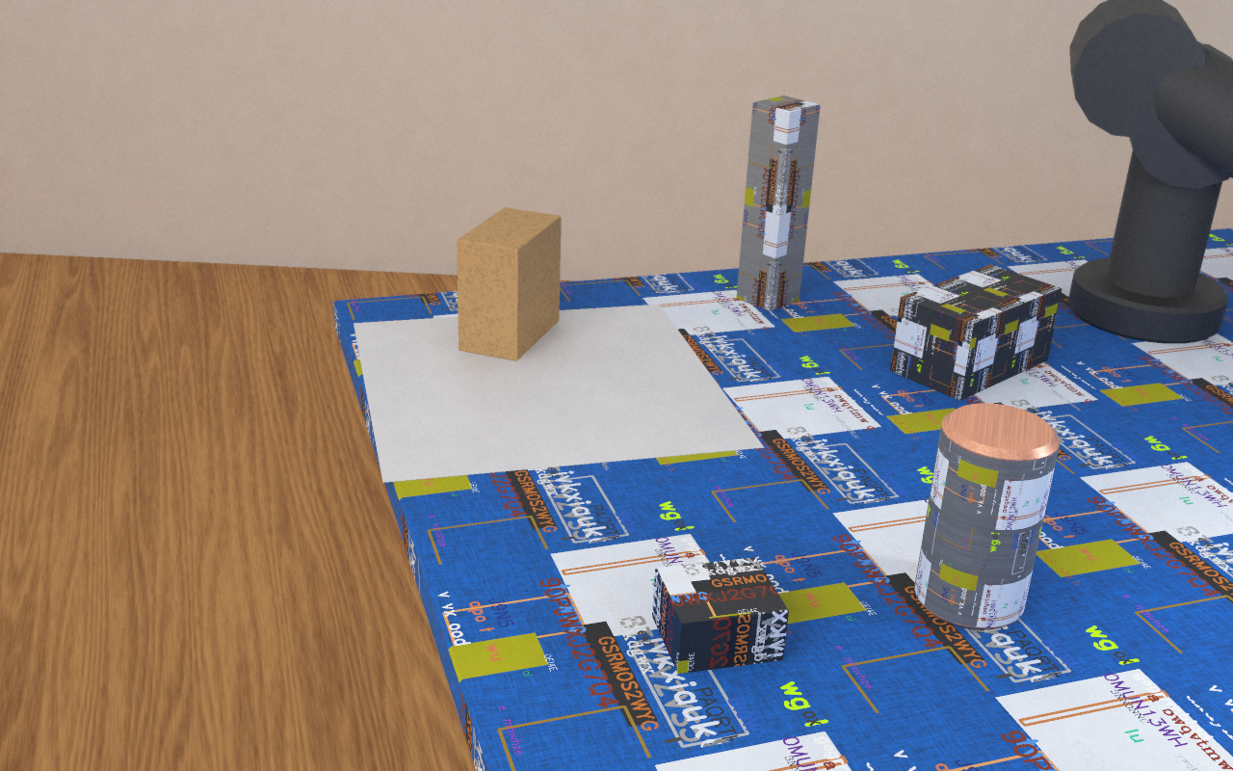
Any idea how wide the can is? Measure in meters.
0.064 m
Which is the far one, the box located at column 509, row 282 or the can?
the box
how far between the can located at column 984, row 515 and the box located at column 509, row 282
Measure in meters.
0.465 m
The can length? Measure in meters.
0.133 m
